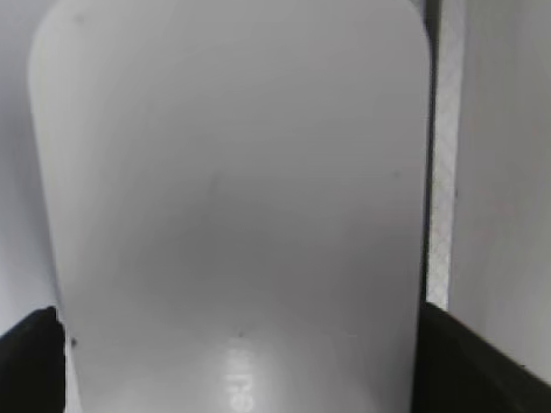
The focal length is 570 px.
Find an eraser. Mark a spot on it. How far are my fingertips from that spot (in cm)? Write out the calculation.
Where the fingertips would meet: at (230, 342), depth ≈ 12.1 cm
Eraser: at (234, 197), depth ≈ 9.1 cm
Ahead = object depth − fingertip depth = 9.1 − 12.1 = -3.0 cm
Right of the fingertips ≈ 0.1 cm
Down from the fingertips ≈ -2.9 cm
Distance = √(ahead² + right² + down²) = √((-3.0)² + 0.1² + (-2.9)²) = 4.2 cm
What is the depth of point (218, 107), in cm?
8.8
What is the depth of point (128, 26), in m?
0.085
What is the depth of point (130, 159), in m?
0.090
